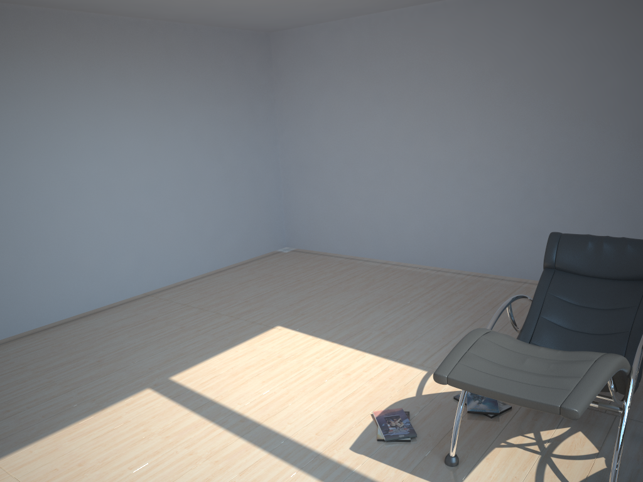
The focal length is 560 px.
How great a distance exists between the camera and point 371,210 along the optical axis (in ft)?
22.6

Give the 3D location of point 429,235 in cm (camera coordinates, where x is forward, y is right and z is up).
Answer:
(647, 126, 6)

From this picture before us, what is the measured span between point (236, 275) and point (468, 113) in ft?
10.7

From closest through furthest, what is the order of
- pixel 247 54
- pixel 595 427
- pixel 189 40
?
pixel 595 427 → pixel 189 40 → pixel 247 54

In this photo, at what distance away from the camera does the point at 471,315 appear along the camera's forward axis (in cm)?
504

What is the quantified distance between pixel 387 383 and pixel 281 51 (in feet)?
16.2

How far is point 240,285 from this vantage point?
6358mm

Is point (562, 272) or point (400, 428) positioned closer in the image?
point (400, 428)

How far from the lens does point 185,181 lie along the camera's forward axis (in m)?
6.45

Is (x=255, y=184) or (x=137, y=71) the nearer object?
(x=137, y=71)

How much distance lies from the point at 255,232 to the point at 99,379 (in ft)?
11.6

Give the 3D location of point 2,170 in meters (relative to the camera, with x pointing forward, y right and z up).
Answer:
(4.89, -2.80, 0.62)

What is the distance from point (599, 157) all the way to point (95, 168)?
4872 mm

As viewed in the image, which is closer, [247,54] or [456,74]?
[456,74]

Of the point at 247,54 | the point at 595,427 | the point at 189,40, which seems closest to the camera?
the point at 595,427

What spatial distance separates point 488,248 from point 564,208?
914 millimetres

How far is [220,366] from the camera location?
430 centimetres

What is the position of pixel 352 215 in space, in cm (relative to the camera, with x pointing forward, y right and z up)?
(710, 40, 32)

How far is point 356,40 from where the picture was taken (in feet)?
21.4

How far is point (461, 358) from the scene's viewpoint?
2615 millimetres

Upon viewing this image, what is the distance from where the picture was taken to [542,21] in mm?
5250

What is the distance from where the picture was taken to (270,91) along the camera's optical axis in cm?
741

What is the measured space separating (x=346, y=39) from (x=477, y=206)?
2.52m
